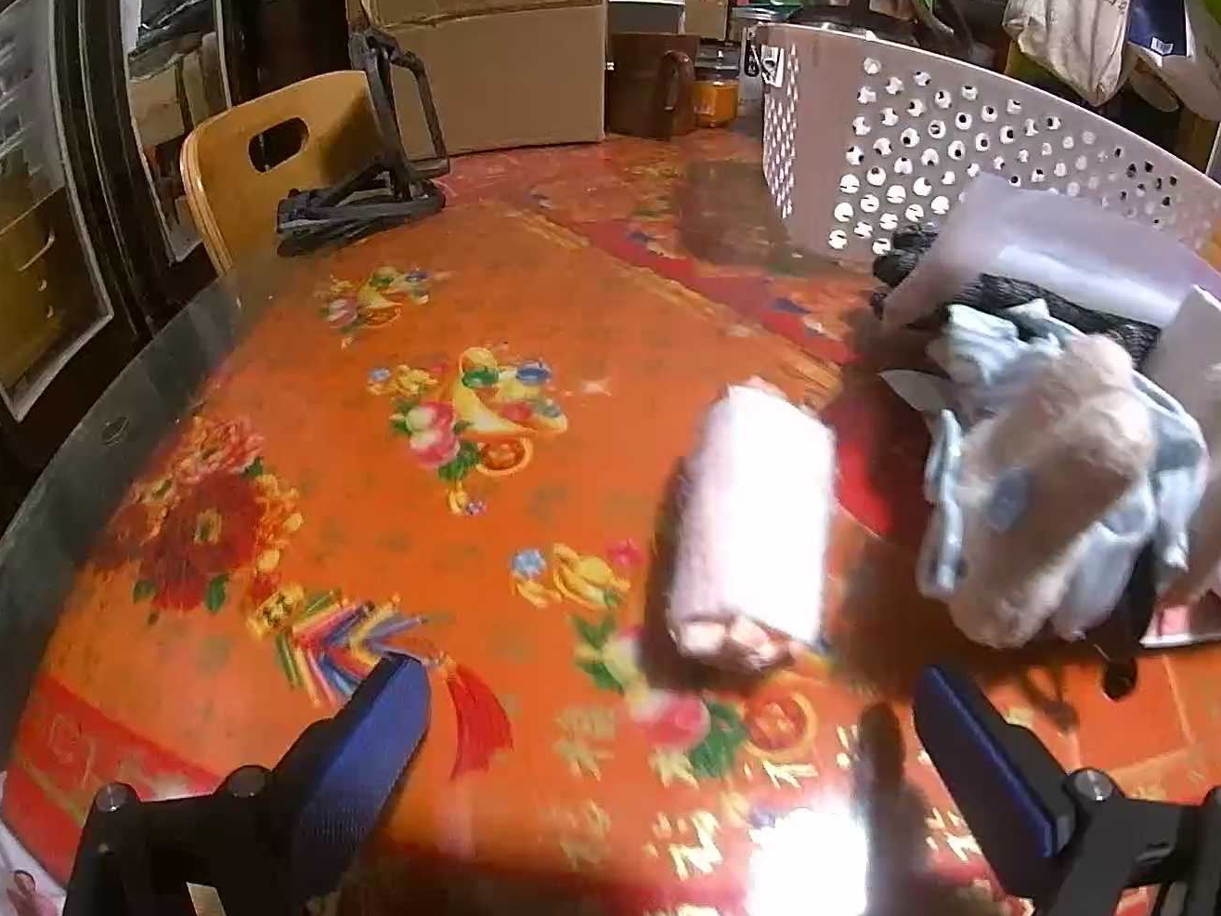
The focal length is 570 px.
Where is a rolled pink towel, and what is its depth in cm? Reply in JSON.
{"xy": [748, 523], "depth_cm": 11.9}
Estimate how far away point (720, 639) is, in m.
0.11
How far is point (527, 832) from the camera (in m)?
0.10
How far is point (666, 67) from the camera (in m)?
0.42
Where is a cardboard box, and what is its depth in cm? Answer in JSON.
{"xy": [492, 56], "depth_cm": 36.3}
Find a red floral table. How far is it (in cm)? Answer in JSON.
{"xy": [361, 501], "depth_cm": 15.4}
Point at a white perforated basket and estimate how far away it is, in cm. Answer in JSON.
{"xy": [954, 153], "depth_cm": 20.5}
